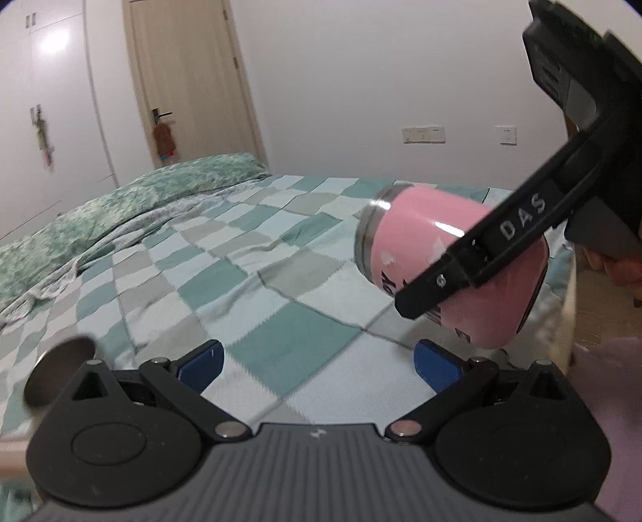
Query: depth from camera for the surface at x=155, y=346
I need it in cm. Return JSON.
Result: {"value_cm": 30.6}
Query: depth from camera for the surface at x=244, y=107
I need it in cm. Return JSON.
Result: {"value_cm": 212.4}
Query: depth from camera for the surface at x=454, y=436
I need it in cm. Return JSON.
Result: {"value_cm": 5.4}
